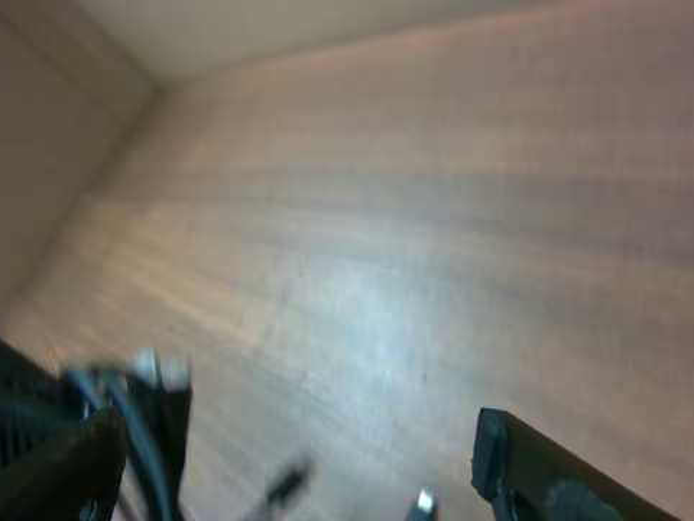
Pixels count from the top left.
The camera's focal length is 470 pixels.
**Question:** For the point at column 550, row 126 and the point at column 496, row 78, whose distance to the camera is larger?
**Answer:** The point at column 496, row 78

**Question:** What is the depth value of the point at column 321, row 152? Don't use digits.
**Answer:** Four hundred ninety-one millimetres

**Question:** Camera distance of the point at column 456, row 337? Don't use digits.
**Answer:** Three hundred nine millimetres

